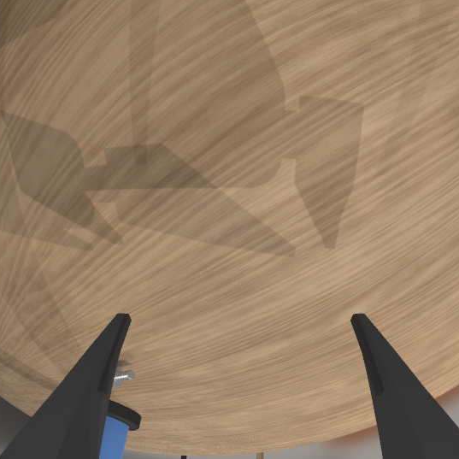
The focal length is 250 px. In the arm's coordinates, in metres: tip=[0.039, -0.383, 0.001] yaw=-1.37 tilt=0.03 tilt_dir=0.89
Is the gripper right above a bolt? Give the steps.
Bolt: pixel (122, 376)
Going straight down, the gripper lands at: (242, 271)
Error right in the image: about -0.095 m
Error up in the image: about -0.108 m
Image right, in the arm's axes = (cos(yaw), sin(yaw)) = (cos(-1.37), sin(-1.37)) = (0.199, -0.980)
Image up, in the arm's axes = (-sin(yaw), cos(yaw)) = (0.980, 0.199)
Move = error right * image right + error up * image up = -0.095 * (0.199, -0.980) + (-0.108) * (0.980, 0.199) = (-0.125, 0.072) m
New position = tip + move = (0.039, -0.383) + (-0.125, 0.072) = (-0.086, -0.311) m
Distance to move = sqrt((-0.125)^2 + 0.072^2) = 0.144 m
Lined up (within 0.02 m)? 0.144 >= 0.02, so no
